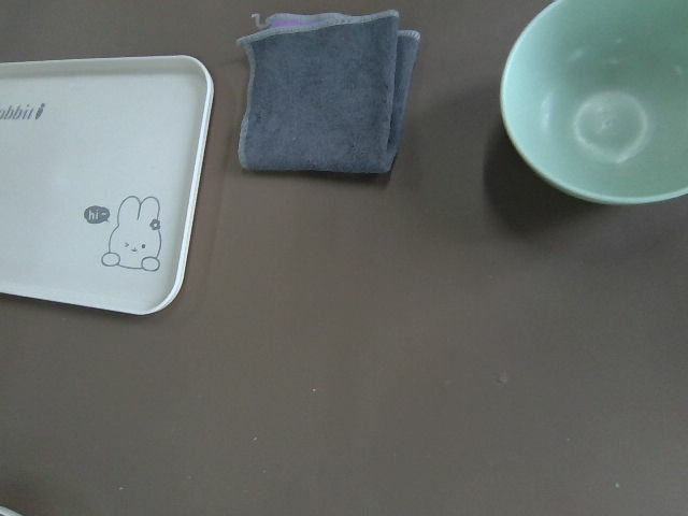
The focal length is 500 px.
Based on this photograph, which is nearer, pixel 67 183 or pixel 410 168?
pixel 410 168

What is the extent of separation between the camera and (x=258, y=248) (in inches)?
15.29

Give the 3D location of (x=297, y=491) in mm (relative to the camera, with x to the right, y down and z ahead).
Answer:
(-34, 166, 350)

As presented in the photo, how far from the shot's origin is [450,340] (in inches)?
13.18

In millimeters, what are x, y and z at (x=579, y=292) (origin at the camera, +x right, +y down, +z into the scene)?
(149, 23, 315)

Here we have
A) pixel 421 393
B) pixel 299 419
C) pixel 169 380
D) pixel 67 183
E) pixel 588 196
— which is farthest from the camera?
pixel 67 183

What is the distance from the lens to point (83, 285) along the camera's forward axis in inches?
17.09

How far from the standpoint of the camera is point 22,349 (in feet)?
1.468

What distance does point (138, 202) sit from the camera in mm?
429

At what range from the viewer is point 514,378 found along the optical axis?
31.9 cm

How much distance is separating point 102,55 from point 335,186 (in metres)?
0.279

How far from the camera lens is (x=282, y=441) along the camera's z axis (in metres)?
0.360

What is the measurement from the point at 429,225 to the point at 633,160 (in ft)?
0.437

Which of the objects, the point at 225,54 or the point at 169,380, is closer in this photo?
the point at 169,380

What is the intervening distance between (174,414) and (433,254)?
236mm

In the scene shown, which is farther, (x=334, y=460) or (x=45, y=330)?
(x=45, y=330)

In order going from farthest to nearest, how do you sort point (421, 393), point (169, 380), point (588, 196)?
1. point (169, 380)
2. point (421, 393)
3. point (588, 196)

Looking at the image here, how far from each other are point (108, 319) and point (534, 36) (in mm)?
387

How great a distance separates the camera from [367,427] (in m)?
0.343

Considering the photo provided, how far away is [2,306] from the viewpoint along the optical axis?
0.462 metres

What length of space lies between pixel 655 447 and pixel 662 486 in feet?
0.070

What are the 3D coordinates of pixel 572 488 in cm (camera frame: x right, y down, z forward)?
(13.7, 14.0, 30.0)

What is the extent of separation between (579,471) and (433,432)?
8.9 cm
